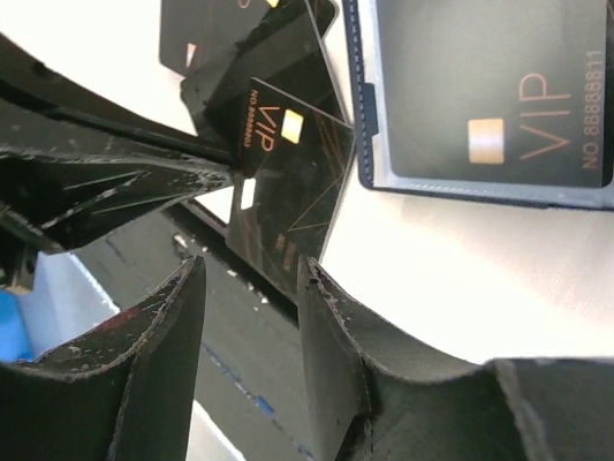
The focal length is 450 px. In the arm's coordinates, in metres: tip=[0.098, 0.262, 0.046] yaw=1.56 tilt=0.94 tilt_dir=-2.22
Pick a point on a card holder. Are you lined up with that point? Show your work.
Card holder: at (537, 135)
Where the gripper would land if it went straight down: (325, 234)
Gap right in the image ~ 0.067 m
Gap up in the image ~ 0.052 m
Image right, in the arm's axes = (cos(yaw), sin(yaw)) = (cos(1.56), sin(1.56)) = (0.011, 1.000)
Image up, in the arm's axes = (-sin(yaw), cos(yaw)) = (-1.000, 0.011)
Move = gap right * image right + gap up * image up = 0.067 * (0.011, 1.000) + 0.052 * (-1.000, 0.011) = (-0.051, 0.068) m
New position = tip + move = (0.098, 0.262) + (-0.051, 0.068) = (0.047, 0.330) m
Length of the move = sqrt((-0.051)**2 + 0.068**2) = 0.085 m
Lined up (within 0.02 m)? 0.085 >= 0.02, so no
